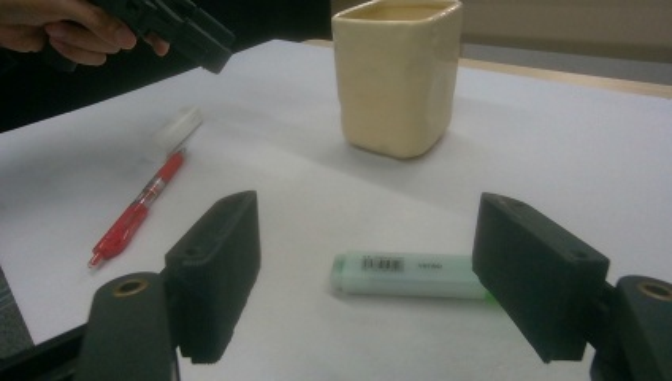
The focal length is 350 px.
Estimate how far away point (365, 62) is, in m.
0.26
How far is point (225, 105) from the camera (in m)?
0.43
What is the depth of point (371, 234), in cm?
23.2
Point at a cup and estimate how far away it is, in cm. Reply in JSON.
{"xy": [395, 35], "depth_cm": 23.3}
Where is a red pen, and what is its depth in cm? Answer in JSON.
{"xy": [114, 240], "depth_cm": 23.8}
